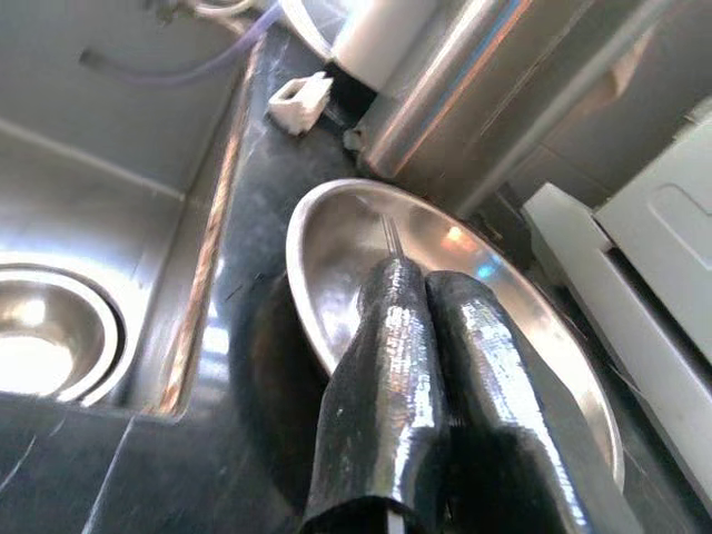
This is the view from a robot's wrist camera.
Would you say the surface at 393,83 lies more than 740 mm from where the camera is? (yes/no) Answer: no
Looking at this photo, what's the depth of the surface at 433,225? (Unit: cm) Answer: It's 28.9 cm away.
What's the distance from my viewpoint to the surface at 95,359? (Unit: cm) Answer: 35.4 cm.
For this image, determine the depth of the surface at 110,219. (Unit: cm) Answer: The surface at 110,219 sits about 48.8 cm away.
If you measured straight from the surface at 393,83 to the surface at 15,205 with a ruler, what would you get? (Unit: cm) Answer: Approximately 39.2 cm.
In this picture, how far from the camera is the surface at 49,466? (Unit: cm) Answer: Its depth is about 11.6 cm.
